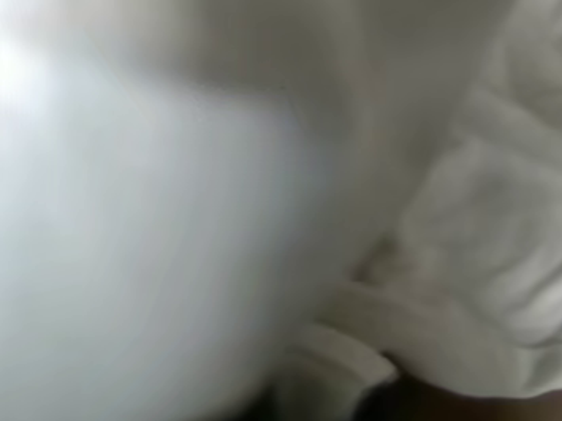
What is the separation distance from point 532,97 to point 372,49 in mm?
35

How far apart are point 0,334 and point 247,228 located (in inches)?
2.55

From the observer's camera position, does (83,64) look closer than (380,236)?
No

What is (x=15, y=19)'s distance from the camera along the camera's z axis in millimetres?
137

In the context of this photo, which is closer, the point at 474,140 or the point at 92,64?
the point at 474,140

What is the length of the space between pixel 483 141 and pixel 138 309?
0.263 ft

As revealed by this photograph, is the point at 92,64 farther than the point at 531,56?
Yes

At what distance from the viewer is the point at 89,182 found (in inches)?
4.79

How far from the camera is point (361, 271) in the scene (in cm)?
10.7

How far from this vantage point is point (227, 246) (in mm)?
108

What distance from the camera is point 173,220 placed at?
11.3 centimetres

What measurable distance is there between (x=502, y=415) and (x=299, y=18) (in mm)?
93

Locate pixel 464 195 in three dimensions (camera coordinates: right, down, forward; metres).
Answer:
(0.037, -0.003, 0.103)

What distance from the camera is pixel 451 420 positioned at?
0.097 metres

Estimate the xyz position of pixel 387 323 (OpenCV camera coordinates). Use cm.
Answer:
(2.1, 2.3, 10.2)

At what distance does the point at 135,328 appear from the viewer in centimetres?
10.9

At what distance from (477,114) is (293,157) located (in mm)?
39

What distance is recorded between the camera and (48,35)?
0.438 ft

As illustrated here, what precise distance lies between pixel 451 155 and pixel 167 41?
0.234 feet

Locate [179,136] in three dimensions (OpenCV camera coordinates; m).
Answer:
(-0.023, -0.017, 0.117)

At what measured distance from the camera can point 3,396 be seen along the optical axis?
116mm
